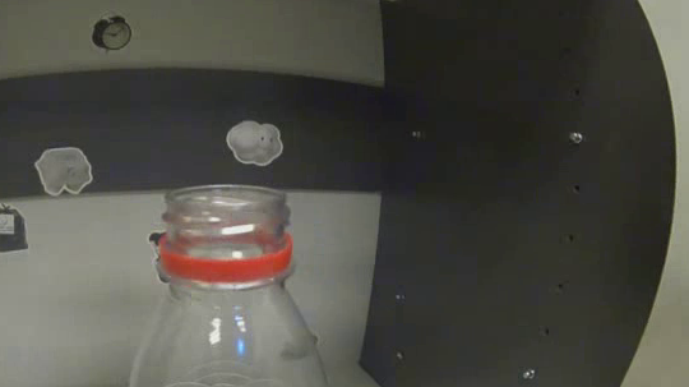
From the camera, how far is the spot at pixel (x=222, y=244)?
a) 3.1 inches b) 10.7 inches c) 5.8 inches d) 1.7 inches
a)
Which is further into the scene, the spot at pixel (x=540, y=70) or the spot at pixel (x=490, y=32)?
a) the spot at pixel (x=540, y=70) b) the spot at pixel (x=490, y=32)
b)
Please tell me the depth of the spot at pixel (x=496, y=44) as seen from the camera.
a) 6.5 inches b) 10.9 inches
b)
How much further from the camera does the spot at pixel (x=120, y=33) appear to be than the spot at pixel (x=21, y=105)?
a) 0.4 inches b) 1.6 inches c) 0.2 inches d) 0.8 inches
b)
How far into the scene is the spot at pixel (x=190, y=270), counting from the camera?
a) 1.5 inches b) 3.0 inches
b)
